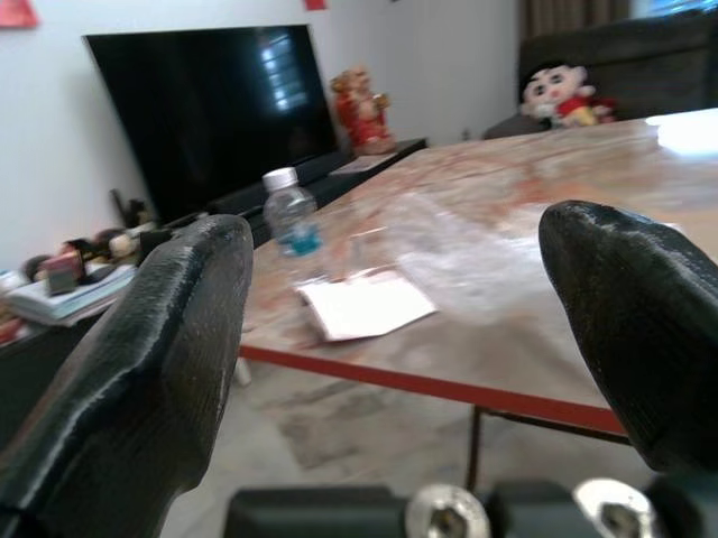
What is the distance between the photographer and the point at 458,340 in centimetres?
34.7

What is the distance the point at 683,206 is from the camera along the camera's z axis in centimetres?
46.0

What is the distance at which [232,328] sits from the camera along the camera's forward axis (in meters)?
0.081

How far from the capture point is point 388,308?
408 millimetres

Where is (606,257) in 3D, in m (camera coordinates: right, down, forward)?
(0.040, -0.001, 0.074)

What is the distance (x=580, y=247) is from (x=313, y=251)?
0.434 m

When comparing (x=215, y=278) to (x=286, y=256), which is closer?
(x=215, y=278)

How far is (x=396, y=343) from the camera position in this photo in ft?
1.202

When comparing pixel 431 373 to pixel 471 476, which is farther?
pixel 471 476

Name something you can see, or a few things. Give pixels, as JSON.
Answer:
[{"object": "crumpled clear plastic wrapper", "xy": [460, 263]}]

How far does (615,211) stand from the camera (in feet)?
0.266

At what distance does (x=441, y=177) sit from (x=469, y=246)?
0.350 meters

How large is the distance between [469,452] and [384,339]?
59.3 centimetres

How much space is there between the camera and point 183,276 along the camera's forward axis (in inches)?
2.58

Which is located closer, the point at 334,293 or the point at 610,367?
the point at 610,367

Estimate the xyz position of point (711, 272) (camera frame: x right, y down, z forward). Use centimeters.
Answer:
(4.8, 0.1, 6.2)

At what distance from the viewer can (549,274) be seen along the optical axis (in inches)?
3.93

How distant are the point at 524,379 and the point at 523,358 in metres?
0.022
